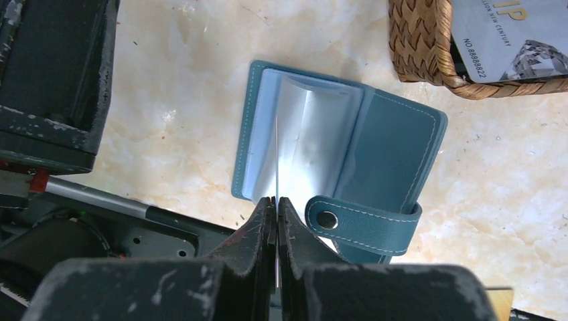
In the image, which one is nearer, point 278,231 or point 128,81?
point 278,231

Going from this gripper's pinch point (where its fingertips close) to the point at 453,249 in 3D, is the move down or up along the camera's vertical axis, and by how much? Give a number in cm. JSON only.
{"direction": "down", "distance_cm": 5.1}

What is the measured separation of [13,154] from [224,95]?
148mm

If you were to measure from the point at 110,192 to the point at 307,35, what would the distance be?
0.198 metres

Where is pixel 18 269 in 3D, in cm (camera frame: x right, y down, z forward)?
(-17.3, 7.0, 18.7)

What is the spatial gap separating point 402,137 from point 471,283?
0.408 ft

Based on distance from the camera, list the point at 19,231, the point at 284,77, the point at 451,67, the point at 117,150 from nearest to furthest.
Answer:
the point at 451,67
the point at 284,77
the point at 117,150
the point at 19,231

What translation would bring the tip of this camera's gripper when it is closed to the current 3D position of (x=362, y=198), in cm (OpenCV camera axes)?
(5.1, 0.1, 2.3)

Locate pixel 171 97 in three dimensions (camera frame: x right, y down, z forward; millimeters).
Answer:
(-81, -46, 206)

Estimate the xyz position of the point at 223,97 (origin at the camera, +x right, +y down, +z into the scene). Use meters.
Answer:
(-0.043, -0.046, 0.203)

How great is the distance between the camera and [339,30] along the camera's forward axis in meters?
0.183

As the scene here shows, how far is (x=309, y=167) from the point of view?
0.186 meters

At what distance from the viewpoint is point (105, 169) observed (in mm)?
231

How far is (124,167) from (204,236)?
0.085 metres

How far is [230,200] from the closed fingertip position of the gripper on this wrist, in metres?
0.093

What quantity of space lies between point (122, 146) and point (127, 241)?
0.272 feet

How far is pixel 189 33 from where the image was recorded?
0.190 meters

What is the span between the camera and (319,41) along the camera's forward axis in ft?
0.610

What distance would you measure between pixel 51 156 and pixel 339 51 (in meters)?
0.166

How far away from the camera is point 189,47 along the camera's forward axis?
193 millimetres

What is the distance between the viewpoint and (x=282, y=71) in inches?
7.49

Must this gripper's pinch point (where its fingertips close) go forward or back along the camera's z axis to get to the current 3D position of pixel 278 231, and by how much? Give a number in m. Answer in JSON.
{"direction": "back", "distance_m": 0.049}

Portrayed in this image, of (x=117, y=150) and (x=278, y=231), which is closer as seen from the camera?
(x=278, y=231)

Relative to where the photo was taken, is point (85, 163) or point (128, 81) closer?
point (85, 163)

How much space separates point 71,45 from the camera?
0.277ft

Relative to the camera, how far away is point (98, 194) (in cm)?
23.9

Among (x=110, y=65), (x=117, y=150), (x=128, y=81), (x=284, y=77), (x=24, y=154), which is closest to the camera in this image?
(x=24, y=154)
